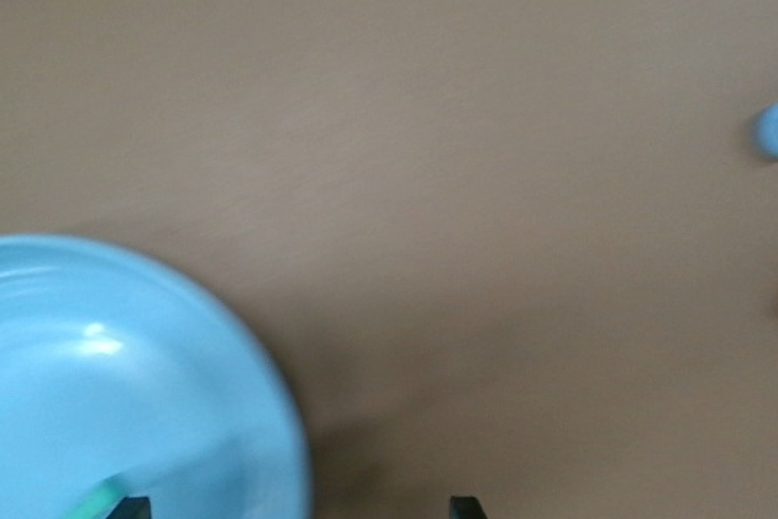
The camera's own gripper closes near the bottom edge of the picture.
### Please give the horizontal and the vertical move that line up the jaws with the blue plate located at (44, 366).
4.2 in left, 1.2 in up

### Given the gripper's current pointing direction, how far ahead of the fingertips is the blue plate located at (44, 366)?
2.4 in

